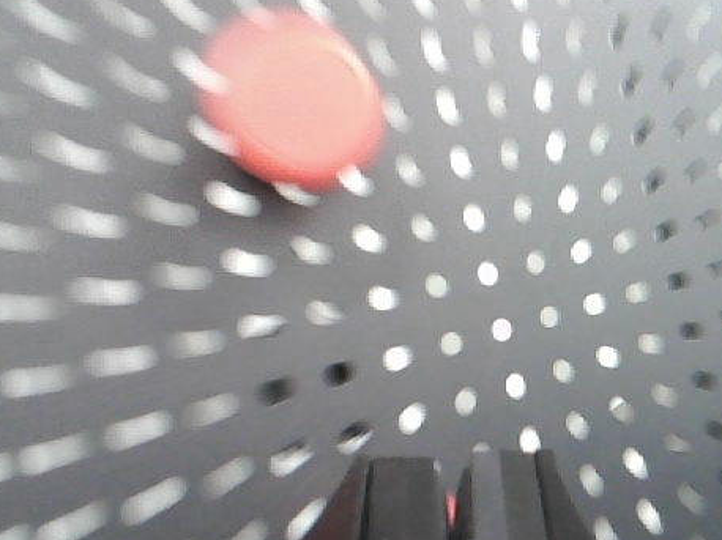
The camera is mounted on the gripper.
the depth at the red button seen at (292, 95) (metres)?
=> Approx. 0.170 m
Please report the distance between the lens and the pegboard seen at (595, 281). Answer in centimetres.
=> Approx. 22.5 cm
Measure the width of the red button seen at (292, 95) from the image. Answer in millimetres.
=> Approx. 36 mm
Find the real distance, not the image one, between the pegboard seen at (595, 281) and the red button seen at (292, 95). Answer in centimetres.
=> Approx. 10.2 cm
